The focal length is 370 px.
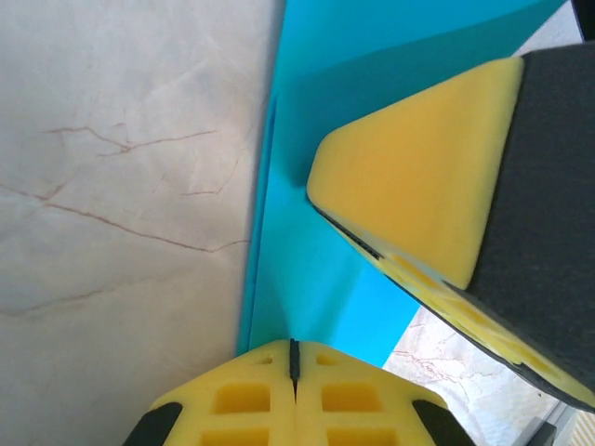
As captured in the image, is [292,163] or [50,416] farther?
[292,163]

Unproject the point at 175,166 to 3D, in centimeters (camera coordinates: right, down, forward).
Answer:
(-2.1, -1.0, 6.6)

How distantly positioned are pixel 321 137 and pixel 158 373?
0.06 meters

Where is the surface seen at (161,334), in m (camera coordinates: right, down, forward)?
(-0.026, 0.022, 0.071)

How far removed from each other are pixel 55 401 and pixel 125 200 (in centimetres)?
3.6

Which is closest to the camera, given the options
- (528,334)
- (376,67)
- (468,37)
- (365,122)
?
(528,334)

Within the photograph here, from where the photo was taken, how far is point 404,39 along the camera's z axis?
0.09 meters

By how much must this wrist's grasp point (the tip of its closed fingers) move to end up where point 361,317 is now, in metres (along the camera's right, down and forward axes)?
(0.021, -0.006, 0.020)

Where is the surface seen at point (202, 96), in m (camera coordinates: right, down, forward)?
(-0.016, -0.023, 0.067)

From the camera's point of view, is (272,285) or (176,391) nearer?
(176,391)

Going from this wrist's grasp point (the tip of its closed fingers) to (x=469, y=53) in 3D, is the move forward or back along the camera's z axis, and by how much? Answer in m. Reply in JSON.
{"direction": "forward", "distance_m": 0.020}

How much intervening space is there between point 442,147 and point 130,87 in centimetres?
5.0

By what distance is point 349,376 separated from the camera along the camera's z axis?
7.1 cm

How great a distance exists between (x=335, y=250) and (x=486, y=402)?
7.77 inches

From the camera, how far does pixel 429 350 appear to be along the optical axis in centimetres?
15.3

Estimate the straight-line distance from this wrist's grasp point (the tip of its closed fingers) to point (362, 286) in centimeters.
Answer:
3.1

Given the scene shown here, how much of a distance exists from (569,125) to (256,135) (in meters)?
0.05

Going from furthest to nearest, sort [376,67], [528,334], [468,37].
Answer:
[468,37] > [376,67] > [528,334]

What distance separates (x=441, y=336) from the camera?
0.522 ft

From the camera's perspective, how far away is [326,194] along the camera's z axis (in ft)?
0.24

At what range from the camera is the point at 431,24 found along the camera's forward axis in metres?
0.10

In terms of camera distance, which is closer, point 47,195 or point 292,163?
point 47,195

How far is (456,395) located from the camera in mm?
188

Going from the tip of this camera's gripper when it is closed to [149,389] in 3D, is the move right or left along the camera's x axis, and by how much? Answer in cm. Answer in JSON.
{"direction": "left", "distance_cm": 2.9}

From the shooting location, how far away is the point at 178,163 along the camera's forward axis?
6.6 centimetres

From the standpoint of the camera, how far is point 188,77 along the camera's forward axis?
0.06m

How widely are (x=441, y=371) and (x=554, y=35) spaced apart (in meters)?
0.17
